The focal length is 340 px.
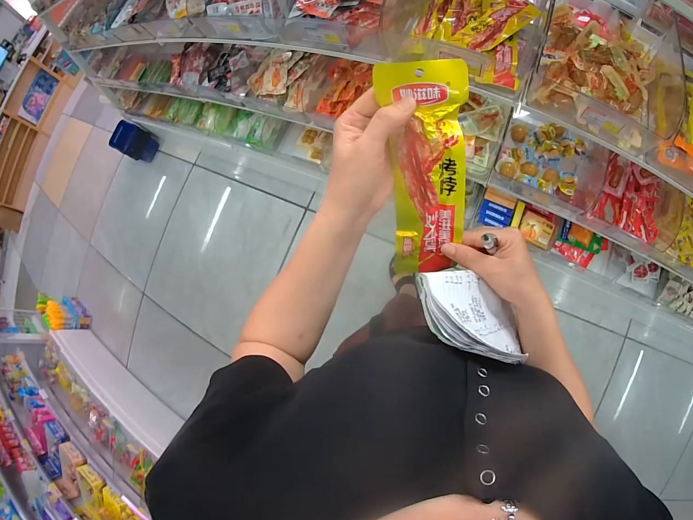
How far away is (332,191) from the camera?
0.947ft

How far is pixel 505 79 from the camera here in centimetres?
46.3

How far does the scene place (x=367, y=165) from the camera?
267 mm

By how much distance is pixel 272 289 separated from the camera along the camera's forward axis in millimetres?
350

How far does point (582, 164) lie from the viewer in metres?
0.705

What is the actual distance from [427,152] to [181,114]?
1.376 metres

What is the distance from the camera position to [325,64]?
2.646 feet

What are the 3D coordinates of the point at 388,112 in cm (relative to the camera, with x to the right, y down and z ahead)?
(3.1, -11.5, 24.5)

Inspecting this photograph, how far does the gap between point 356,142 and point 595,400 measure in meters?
1.508

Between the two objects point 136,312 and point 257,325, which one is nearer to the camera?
point 257,325

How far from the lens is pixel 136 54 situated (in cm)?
107.1

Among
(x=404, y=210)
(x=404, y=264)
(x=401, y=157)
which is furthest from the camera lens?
(x=404, y=264)

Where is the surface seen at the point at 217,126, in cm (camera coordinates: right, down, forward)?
(-52.2, -51.2, 118.1)

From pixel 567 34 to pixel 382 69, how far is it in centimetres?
47.8

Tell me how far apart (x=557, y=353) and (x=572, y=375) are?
0.042 meters

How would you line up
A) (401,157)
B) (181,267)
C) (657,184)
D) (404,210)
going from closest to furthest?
(401,157) < (404,210) < (657,184) < (181,267)

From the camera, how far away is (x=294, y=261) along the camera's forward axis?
0.328 m

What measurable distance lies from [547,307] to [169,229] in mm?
1762

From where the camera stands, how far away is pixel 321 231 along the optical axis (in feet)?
1.002

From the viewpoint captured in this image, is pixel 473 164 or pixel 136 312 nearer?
pixel 473 164

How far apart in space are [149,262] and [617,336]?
7.626 feet

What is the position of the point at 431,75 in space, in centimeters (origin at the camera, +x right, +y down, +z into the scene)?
(6.4, -14.8, 23.3)

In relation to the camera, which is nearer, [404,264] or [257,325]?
[257,325]
